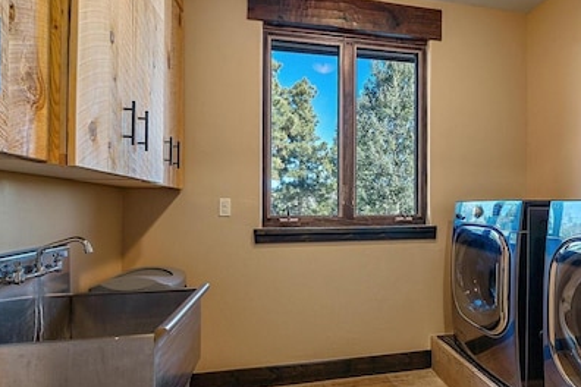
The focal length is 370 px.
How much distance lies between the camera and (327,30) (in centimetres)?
257

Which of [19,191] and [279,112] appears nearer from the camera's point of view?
[19,191]

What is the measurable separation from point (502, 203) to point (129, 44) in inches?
68.9

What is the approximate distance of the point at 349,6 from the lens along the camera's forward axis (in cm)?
253

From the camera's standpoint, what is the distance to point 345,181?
2543mm

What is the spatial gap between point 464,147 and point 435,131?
0.26 meters

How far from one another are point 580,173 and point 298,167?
183 cm

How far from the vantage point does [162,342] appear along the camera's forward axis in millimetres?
1061

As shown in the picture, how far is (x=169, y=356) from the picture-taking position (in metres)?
1.16

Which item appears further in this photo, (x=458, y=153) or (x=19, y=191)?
(x=458, y=153)

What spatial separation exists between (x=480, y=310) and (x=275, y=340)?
130cm

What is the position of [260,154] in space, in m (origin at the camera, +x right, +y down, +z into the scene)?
(-0.17, -0.24, 2.48)

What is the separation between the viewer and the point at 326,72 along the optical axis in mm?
2614

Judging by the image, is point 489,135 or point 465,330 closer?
point 465,330

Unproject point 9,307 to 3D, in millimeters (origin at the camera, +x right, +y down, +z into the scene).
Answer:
(-878, 373, 1379)

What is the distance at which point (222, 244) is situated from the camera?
8.01ft

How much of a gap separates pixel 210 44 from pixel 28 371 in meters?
2.00

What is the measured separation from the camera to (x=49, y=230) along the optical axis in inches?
66.4

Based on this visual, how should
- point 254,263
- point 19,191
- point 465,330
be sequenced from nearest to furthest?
point 19,191, point 465,330, point 254,263

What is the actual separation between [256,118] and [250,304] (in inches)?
46.6

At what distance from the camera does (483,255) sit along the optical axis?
6.36ft

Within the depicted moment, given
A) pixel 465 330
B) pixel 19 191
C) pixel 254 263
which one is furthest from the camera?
pixel 254 263

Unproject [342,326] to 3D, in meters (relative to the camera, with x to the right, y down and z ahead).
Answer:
(0.36, 0.90, 2.45)
